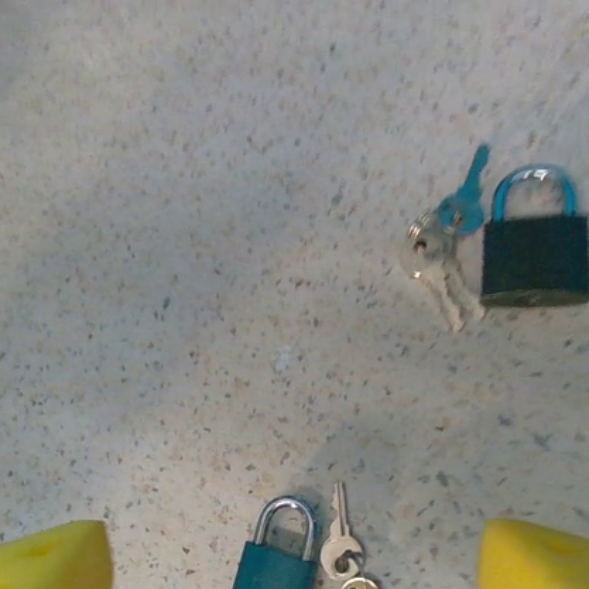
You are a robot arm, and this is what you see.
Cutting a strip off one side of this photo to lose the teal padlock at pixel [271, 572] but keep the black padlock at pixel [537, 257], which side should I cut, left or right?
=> left
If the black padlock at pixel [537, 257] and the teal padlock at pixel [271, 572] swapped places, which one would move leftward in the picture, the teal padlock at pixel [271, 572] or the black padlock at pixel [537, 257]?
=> the black padlock
